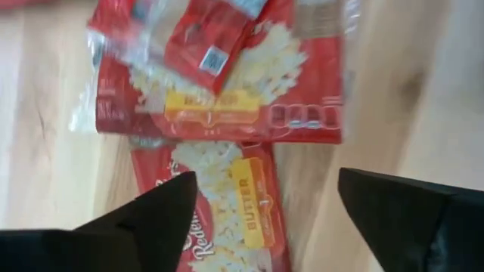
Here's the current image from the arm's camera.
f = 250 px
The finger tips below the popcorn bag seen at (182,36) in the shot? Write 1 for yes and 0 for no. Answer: 1
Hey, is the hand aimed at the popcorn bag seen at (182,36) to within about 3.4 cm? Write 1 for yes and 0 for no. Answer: 0
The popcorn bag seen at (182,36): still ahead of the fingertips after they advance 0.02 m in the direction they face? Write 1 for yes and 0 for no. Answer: 1
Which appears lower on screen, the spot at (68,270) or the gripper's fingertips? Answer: the spot at (68,270)
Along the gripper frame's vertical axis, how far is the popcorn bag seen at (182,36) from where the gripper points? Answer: up by 6.3 cm
